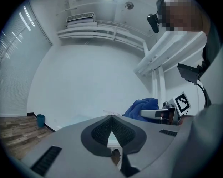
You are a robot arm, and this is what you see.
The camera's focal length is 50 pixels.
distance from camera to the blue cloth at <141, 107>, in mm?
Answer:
181 millimetres
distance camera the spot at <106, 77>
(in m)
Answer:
1.155 metres
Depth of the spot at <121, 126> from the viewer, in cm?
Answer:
7.3 centimetres
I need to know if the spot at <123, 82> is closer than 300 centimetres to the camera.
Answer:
Yes
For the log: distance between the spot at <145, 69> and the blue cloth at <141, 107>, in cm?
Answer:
127.4 centimetres
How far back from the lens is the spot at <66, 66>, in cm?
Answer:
108.0 centimetres
